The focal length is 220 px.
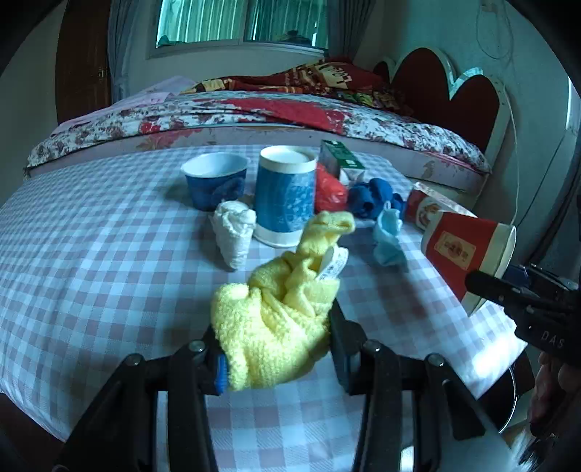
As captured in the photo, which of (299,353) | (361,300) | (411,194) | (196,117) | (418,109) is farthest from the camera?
(418,109)

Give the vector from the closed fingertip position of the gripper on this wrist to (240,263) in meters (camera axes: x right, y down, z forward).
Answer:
(-0.037, -0.021, 0.058)

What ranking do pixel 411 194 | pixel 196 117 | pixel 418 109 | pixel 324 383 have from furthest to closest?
pixel 418 109, pixel 196 117, pixel 411 194, pixel 324 383

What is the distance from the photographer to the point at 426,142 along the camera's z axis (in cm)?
57.4

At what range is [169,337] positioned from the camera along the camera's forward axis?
139 mm

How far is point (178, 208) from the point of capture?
0.258 m

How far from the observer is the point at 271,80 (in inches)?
46.77

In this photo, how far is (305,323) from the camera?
3.58 inches

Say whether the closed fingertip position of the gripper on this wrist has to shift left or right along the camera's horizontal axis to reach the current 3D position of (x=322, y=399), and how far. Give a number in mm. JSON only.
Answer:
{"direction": "right", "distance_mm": 25}

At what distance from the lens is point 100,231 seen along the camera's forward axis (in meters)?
0.210

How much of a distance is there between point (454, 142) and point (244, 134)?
78.6cm

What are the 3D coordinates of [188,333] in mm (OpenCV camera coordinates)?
(-70, 63, 144)

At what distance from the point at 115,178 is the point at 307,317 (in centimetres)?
42.7

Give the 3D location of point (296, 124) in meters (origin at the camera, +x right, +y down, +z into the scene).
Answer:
(0.032, -0.314, 0.504)

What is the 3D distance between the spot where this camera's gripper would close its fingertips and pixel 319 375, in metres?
0.056

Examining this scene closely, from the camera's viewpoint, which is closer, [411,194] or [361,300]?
[361,300]

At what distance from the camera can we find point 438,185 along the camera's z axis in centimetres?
68.3

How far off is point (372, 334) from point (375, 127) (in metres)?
0.597

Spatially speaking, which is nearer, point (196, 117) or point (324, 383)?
point (324, 383)

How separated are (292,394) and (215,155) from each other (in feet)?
0.940

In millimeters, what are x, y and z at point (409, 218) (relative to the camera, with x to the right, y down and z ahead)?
(180, -42, 281)

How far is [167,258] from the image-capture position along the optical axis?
0.642 feet

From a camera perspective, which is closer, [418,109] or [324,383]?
[324,383]

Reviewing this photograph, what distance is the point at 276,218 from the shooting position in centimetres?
20.3

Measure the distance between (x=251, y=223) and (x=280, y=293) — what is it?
0.304ft

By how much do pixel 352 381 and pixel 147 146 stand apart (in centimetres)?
63.1

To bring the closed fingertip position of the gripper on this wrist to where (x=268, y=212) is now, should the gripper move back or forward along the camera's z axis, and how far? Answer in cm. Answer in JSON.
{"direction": "forward", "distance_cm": 7.2}
